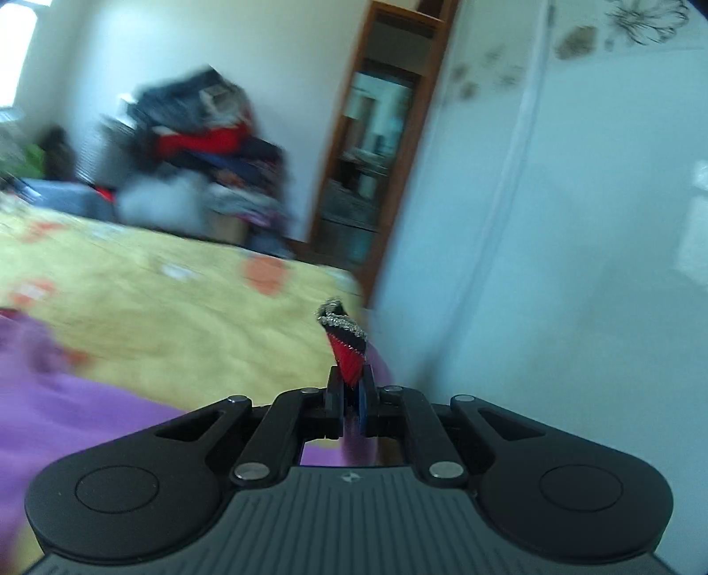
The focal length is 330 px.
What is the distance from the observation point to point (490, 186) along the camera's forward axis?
63.6 cm

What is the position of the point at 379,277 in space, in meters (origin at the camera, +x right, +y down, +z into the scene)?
(0.118, -0.085, 1.400)

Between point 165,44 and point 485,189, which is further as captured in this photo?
point 165,44

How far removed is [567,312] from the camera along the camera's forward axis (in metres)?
0.356

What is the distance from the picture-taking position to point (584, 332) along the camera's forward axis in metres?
0.321

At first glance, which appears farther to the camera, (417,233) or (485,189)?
(417,233)

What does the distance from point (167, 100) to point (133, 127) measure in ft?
0.902

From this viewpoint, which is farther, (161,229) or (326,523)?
(161,229)

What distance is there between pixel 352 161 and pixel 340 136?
5.114 ft

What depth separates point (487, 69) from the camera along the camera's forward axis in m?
0.709

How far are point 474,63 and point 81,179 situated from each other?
2168 mm

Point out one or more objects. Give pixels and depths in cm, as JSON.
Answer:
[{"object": "wooden doorway", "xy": [367, 177], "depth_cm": 385.2}, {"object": "white wardrobe door", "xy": [575, 266], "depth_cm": 35.4}]

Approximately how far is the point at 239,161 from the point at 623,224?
196.9 cm

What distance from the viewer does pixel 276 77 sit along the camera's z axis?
1909 mm

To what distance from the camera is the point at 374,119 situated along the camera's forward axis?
3501mm

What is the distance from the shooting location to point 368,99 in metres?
3.351

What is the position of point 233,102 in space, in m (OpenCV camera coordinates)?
(-0.760, -1.252, 1.771)

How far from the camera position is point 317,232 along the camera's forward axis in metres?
2.556
